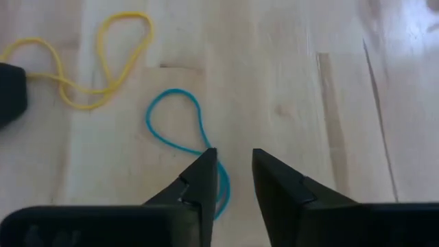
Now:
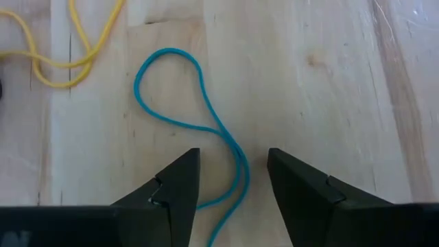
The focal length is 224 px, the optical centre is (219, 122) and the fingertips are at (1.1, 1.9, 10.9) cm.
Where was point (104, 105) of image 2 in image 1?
[119, 127]
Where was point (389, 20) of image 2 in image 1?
[331, 89]
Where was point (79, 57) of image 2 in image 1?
[101, 87]
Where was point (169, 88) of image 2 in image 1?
[173, 119]
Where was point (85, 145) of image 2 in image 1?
[99, 157]
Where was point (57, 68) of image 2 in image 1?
[80, 92]
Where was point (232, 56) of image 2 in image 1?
[224, 100]
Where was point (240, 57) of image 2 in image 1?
[229, 102]
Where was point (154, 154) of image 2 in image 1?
[158, 170]
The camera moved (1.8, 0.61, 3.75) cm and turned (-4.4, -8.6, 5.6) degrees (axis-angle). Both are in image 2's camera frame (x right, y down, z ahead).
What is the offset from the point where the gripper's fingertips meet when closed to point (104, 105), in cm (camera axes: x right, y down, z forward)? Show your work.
In image 1: (119, 127)
Lens distortion: small
With the camera's turn undone = (119, 127) rotated by (4.4, 8.6, -5.6) degrees = (157, 118)
Shift in x = 157 - 104 = 53 px
Pixels from centre = 157 - 219 = -62 px
Depth = (focal length * move right - pixels from centre * move ahead) / shift = (224 * 1.8 - (-62) * 3.75) / 53 = (403.2 - (-232.5)) / 53 = 635.7 / 53 = 12.0 cm
Right of the camera = (x - centre x) * depth / focal length = (104 - 219) * 12.0 / 224 = -6.2 cm
Down from the camera = (y - centre y) * depth / focal length = (105 - 122) * 12.0 / 224 = -0.9 cm
From the fingertips = (right, down, depth) - fingertips = (-6.2, -0.9, 12.0) - (1.1, 1.9, 10.9) = (-7.3, -2.8, 1.1) cm
Between the fingers? no
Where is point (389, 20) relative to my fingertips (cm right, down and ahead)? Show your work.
In image 1: (331, 89)
Lens distortion: small
With the camera's turn undone = (331, 89) rotated by (4.4, 8.6, -5.6) degrees = (374, 53)
Shift in y = 53 - 20 = 33 px
Pixels from centre = 53 - 122 = -69 px
Depth = (focal length * move down - pixels from centre * move ahead) / shift = (224 * 0.61 - (-69) * 3.75) / 33 = (136.64 - (-258.75)) / 33 = 395.39 / 33 = 12.0 cm
Right of the camera: about 9.3 cm
Down from the camera: about -5.6 cm
From the fingertips = (right, down, depth) - fingertips = (9.3, -5.6, 12.0) - (1.1, 1.9, 10.9) = (8.2, -7.5, 1.1) cm
Between the fingers? no
